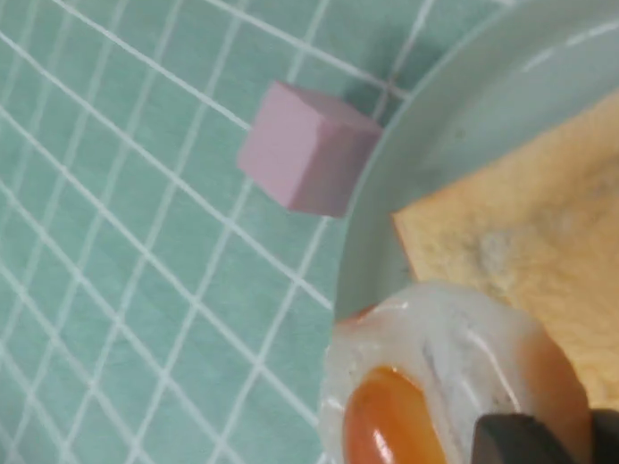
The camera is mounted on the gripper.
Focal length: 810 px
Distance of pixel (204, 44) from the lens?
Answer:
Pixel (204, 44) sits about 15.2 inches away.
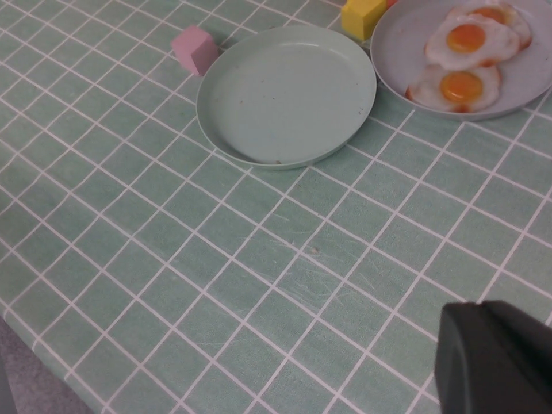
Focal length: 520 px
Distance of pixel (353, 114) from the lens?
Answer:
Pixel (353, 114) sits about 20.9 inches away.
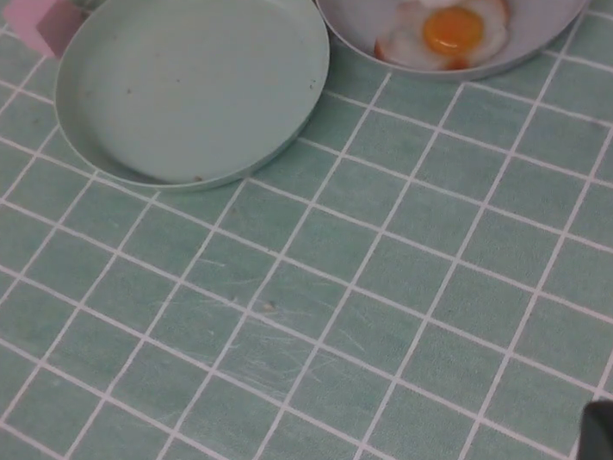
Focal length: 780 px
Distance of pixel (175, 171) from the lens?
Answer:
Pixel (175, 171) sits about 20.3 inches away.
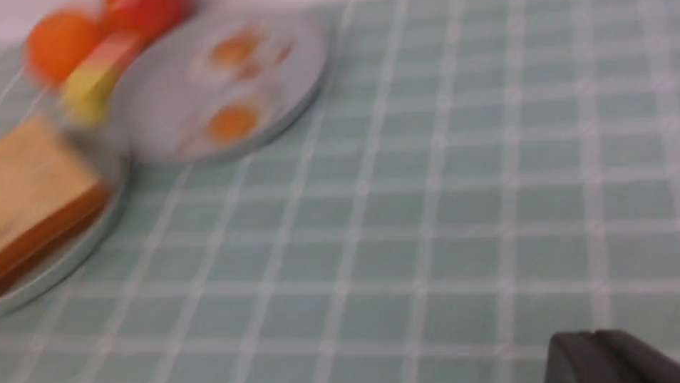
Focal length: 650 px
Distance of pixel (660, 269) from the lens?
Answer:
Pixel (660, 269) sits about 13.7 inches away.
